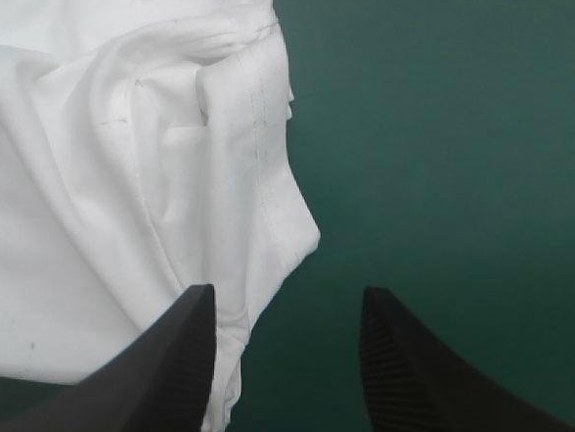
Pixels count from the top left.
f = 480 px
What's the distance to point (397, 159) from the camera position? 253 millimetres
What's the distance to point (152, 354) from the camera position? 87 millimetres
What's the distance to point (227, 288) from the camera position? 220 millimetres
